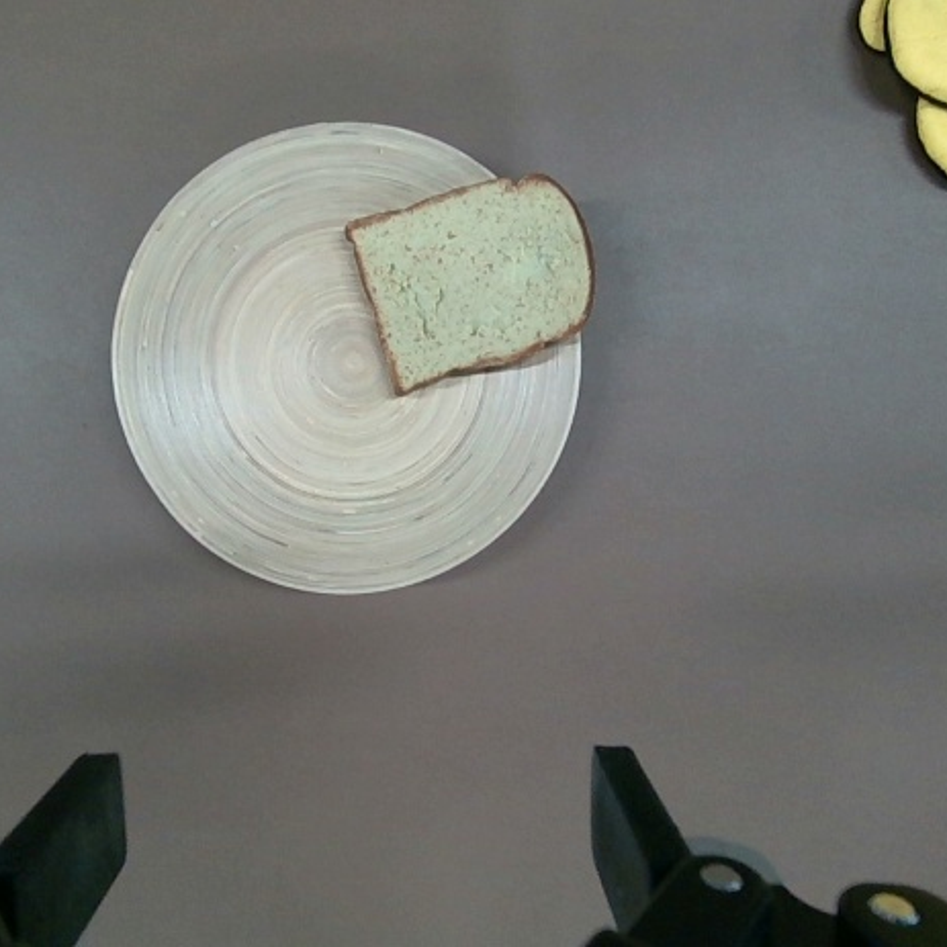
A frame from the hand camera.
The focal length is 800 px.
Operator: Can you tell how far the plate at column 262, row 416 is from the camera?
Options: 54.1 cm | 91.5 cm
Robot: 54.1 cm
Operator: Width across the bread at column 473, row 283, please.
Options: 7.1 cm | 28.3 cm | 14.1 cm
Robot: 14.1 cm
